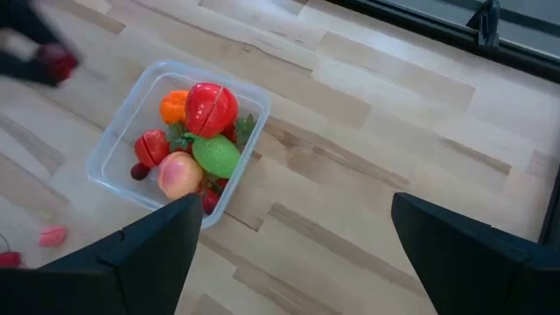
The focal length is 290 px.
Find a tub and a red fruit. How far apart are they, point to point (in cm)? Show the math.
Tub: at (115, 139), depth ≈ 33.6 cm
Red fruit: at (210, 107), depth ≈ 30.8 cm
Offset across the image ≈ 12.5 cm
Depth offset = 33.6 - 30.8 = 2.8 cm
Straight-line distance = sqrt(offset across the image^2 + depth offset^2) = sqrt(12.5^2 + 2.8^2) = 12.8 cm
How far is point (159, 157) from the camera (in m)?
0.34
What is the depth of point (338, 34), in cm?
42.9
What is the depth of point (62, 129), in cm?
41.2
